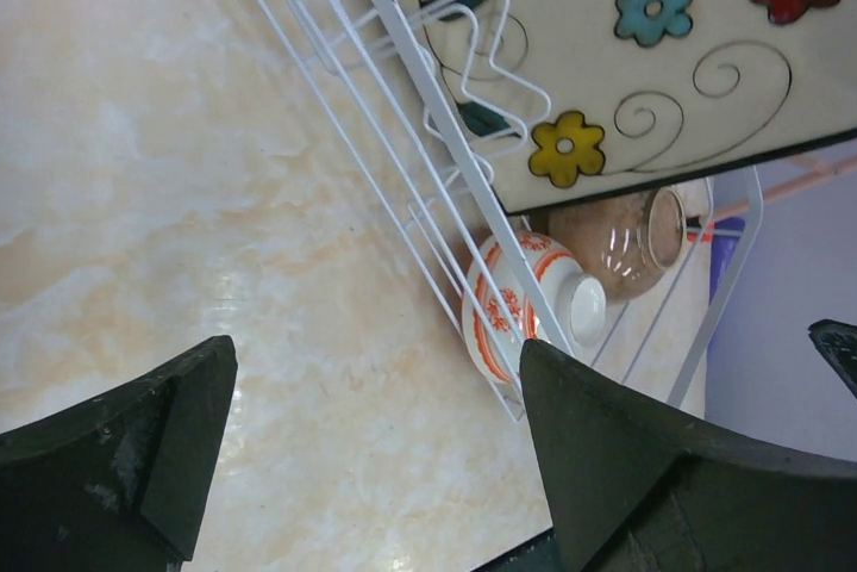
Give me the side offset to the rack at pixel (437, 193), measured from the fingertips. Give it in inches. Something like 1.7 inches to the right.
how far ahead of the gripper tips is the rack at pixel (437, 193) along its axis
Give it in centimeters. 20.1 centimeters more.
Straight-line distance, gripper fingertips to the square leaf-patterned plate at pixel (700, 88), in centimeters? Around 24.5 centimeters to the square leaf-patterned plate at pixel (700, 88).
